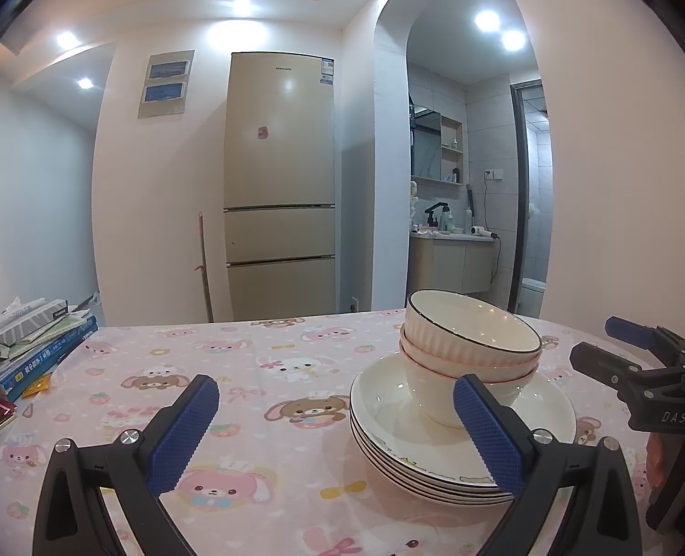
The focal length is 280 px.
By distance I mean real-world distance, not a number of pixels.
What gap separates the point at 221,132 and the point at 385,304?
1466 millimetres

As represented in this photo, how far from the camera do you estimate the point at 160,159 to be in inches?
52.98

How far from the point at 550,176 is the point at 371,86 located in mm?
2663

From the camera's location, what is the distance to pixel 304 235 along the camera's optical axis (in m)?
1.303

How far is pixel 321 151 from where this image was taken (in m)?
1.254

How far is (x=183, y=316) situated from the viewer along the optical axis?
1578mm

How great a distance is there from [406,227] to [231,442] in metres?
1.538

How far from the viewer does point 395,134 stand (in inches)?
57.10

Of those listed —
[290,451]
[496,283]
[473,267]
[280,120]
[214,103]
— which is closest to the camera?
[290,451]

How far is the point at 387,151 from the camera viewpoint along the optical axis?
1.457 m

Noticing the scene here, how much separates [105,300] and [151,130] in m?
1.120

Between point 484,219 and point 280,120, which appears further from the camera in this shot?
point 484,219

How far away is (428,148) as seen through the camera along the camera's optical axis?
6.601 feet

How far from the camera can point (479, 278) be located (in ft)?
6.410

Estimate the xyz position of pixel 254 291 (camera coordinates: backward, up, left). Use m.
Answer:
(-1.262, -0.061, 0.405)

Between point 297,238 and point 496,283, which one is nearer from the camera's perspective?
point 297,238

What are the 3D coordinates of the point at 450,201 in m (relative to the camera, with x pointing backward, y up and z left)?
(-2.226, 0.657, -0.918)

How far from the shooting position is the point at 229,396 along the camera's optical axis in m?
0.277

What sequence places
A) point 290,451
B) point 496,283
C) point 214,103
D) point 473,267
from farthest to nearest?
point 496,283, point 473,267, point 214,103, point 290,451

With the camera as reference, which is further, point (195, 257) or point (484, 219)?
point (484, 219)

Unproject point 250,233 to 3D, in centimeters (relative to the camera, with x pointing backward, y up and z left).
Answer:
(-120.7, 20.2, 41.1)

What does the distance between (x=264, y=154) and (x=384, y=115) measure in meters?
0.732

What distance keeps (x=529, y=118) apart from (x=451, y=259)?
7.361 feet
